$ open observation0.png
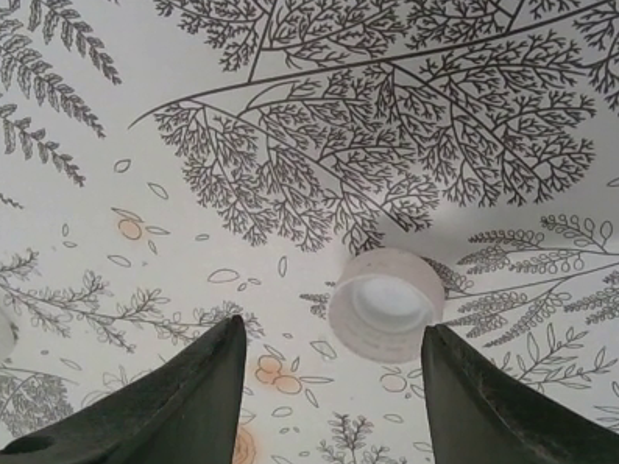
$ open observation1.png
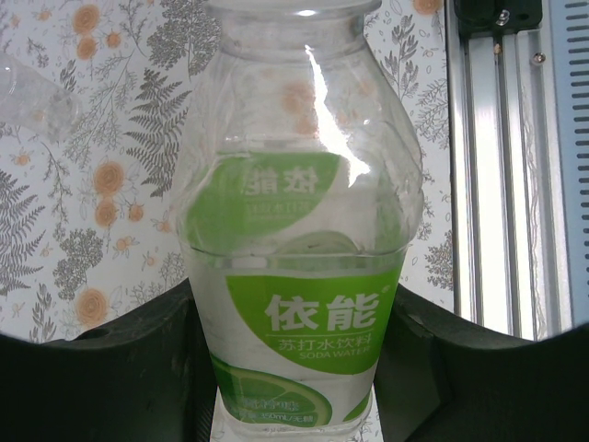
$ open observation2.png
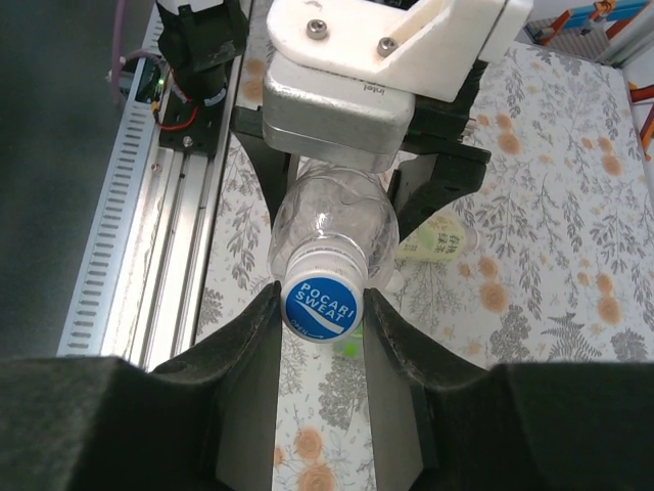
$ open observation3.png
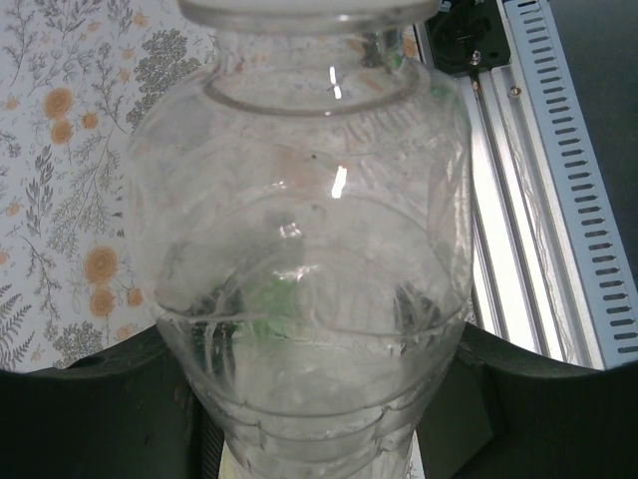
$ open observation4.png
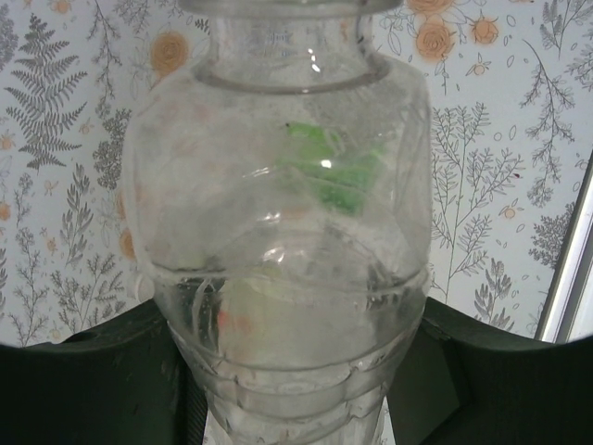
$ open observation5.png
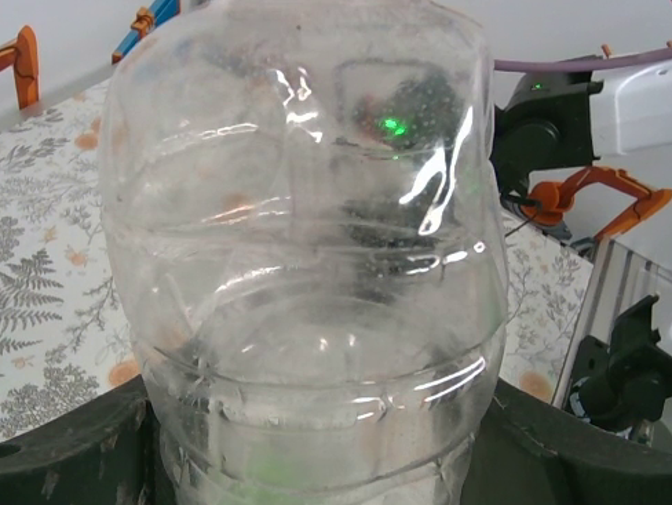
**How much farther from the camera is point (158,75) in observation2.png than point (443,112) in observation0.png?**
39.5cm

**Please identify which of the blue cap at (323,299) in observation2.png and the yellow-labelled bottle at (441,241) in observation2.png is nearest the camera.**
the blue cap

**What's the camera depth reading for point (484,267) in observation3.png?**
35.3cm

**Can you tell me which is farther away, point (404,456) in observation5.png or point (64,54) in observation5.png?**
point (64,54) in observation5.png

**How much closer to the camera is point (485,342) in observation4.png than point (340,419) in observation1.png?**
4.6cm

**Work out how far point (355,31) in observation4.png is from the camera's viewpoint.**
31.4cm

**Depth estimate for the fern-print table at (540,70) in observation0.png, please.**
13.0cm

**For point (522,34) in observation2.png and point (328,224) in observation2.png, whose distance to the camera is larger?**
point (522,34) in observation2.png

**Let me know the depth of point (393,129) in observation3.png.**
37.3cm

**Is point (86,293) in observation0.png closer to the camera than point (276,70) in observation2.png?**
no

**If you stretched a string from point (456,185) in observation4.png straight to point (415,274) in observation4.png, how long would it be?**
8.4cm

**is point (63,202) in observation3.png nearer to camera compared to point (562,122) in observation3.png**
no

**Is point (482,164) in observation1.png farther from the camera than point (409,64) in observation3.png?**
no

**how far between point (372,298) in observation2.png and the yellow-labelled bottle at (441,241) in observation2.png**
38.9cm

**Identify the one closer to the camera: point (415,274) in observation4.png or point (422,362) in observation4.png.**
point (422,362) in observation4.png

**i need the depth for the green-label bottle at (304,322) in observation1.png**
8.4cm

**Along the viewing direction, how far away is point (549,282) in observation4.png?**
29.0cm

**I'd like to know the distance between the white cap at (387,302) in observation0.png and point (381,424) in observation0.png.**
5.3cm

